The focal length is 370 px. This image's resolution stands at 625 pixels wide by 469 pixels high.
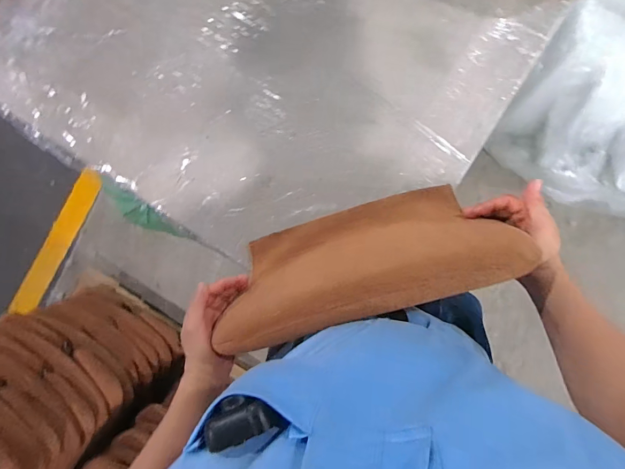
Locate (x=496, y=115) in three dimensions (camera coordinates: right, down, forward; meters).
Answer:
(0.297, -0.192, 0.596)

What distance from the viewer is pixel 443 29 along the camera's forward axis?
58.1cm

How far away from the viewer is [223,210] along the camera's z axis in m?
0.666

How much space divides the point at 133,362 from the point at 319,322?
1023 millimetres

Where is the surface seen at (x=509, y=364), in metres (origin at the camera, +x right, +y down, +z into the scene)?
(0.701, 0.461, 1.312)

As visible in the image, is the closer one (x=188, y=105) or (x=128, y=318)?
(x=188, y=105)

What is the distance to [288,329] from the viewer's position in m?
0.437

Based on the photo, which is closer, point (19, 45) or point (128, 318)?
point (19, 45)

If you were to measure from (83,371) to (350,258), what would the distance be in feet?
3.212

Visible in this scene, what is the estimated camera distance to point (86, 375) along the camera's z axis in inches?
42.14

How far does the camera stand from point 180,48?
0.658 metres

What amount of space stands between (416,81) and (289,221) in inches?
12.18

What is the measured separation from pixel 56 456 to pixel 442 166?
1076mm

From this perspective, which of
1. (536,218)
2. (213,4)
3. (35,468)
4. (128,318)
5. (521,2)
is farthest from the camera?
(128,318)

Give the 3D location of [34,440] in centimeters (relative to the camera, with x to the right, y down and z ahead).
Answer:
(-63.7, 47.2, 84.6)

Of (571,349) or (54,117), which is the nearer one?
(571,349)

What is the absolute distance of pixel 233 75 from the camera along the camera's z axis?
25.58 inches

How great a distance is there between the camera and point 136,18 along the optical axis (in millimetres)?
661

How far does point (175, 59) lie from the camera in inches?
26.08

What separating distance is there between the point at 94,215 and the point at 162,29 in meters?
1.199

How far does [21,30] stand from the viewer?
673mm

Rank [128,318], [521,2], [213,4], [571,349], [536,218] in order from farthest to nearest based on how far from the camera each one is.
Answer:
[128,318] → [213,4] → [521,2] → [536,218] → [571,349]

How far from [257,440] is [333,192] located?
1.454 feet
